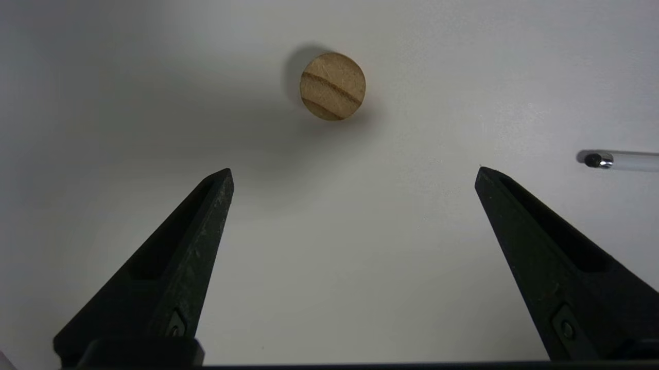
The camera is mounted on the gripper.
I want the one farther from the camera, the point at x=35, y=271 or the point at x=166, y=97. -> The point at x=35, y=271
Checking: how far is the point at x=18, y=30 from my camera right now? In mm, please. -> Approx. 183mm
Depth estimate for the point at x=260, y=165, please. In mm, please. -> Approx. 203mm
